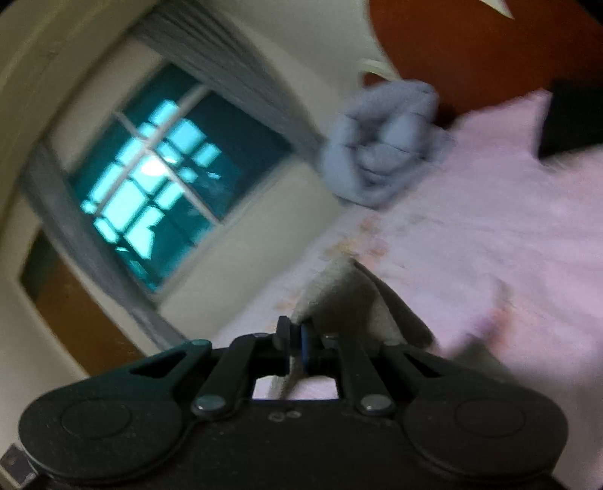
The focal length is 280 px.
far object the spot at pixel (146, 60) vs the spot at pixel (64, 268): the spot at pixel (64, 268)
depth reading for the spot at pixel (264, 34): 153 cm
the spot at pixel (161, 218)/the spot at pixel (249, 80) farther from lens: the spot at pixel (161, 218)
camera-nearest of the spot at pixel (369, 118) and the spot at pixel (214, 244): the spot at pixel (369, 118)
